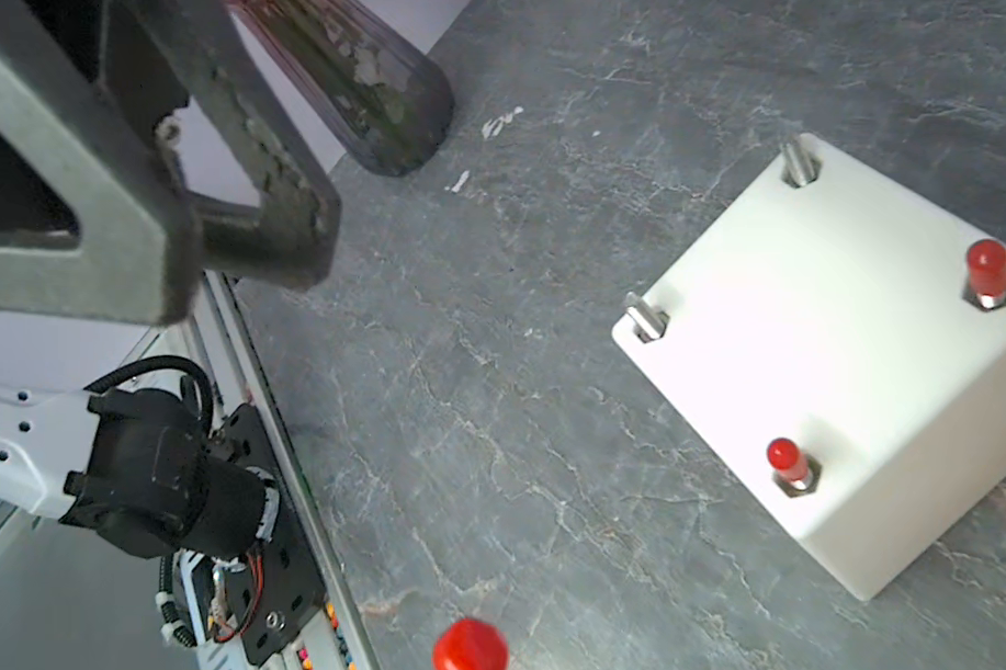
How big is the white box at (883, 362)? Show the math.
Actual span ≈ 14.3 cm
Edges: (730, 205), (999, 481)
Apparent span = √((999 − 730)² + (481 − 205)²) = 385 px
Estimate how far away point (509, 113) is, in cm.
58.3
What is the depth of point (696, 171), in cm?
45.3
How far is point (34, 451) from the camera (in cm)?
42.7
